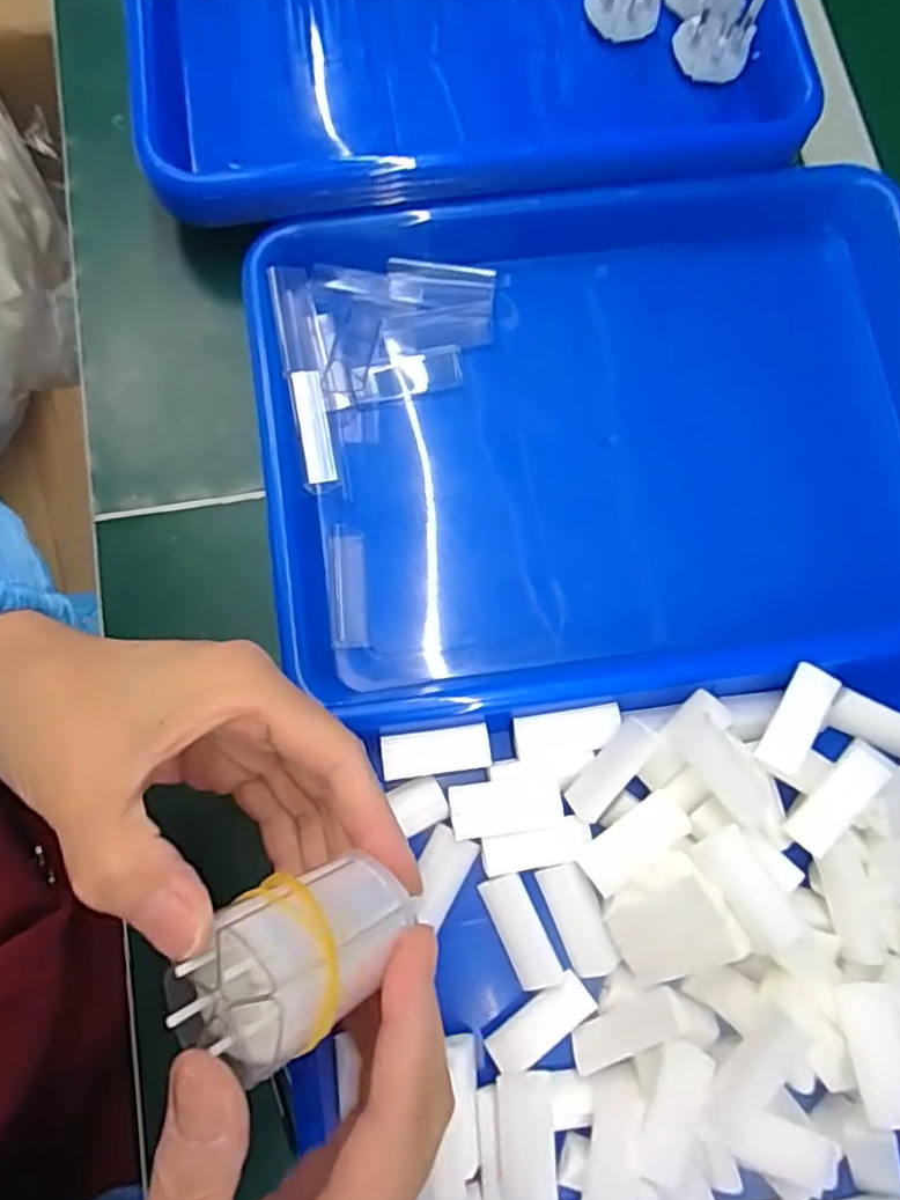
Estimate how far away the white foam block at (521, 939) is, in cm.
30.0
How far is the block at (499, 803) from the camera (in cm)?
30.2
